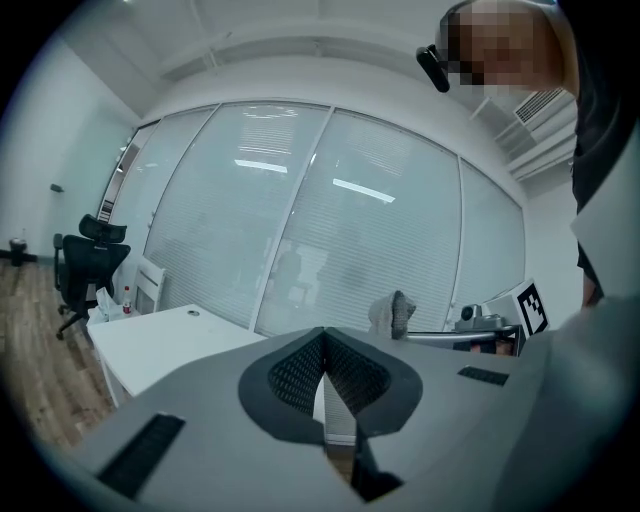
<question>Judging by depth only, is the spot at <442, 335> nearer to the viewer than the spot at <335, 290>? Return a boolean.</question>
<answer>true</answer>
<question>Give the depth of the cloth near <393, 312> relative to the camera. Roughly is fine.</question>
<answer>4 inches</answer>
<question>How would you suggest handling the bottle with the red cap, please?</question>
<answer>Grip it gently around the middle and keep it upright so that it doesn't tip over.</answer>
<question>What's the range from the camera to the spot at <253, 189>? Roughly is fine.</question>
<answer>31 inches</answer>
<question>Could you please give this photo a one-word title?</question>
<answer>Office</answer>
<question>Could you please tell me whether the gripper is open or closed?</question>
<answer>Closed, with the tips together</answer>
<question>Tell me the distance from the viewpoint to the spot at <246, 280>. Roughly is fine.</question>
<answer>29 inches</answer>
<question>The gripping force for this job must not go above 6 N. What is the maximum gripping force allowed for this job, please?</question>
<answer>The maximum gripping force allowed is 6 N.</answer>
